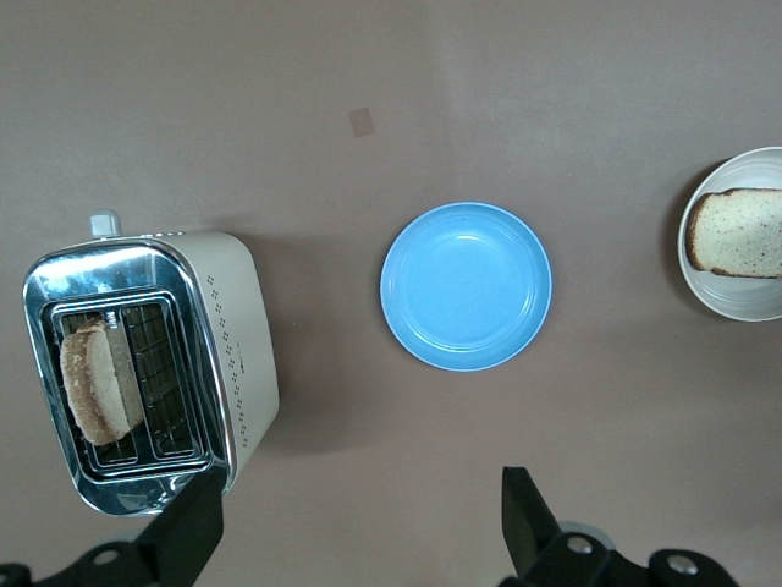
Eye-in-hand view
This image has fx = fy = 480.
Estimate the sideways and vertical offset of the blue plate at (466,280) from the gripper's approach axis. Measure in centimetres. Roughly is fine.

9 centimetres right / 5 centimetres up

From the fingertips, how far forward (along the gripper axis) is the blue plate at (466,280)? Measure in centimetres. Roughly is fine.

roughly 41 centimetres

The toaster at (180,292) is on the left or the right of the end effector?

left

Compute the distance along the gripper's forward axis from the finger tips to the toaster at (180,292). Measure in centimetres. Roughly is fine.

roughly 23 centimetres

